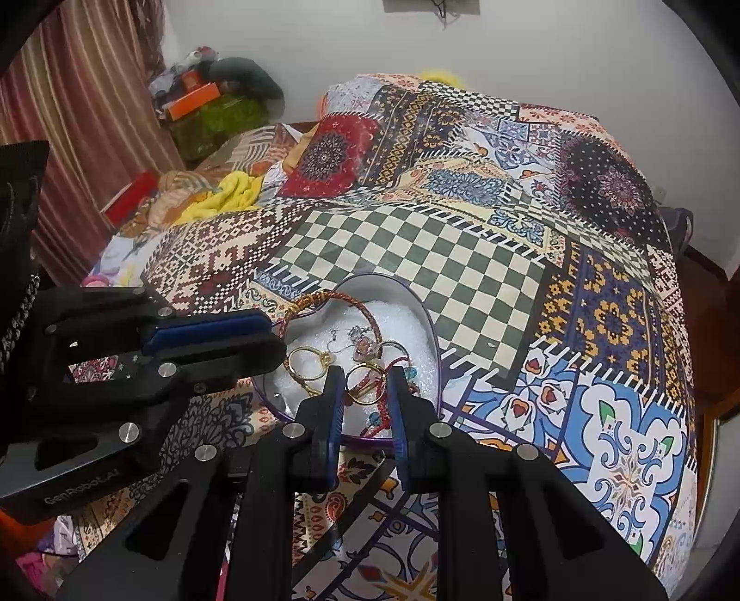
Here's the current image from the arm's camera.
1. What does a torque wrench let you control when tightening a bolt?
How much turning force is applied
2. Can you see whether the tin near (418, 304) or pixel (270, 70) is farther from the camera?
Pixel (270, 70)
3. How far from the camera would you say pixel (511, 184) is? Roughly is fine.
310 millimeters
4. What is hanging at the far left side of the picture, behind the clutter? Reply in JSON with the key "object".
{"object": "striped curtain"}
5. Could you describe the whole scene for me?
A black gripper reaches toward an open container of jewellery resting on a bed. The bed is covered with a colourful patchwork-patterned spread, and there are piled clothes and a curtain on the left. A plain pale wall stands behind it all.
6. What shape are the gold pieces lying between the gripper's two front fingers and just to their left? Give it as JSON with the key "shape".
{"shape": "circular ring"}
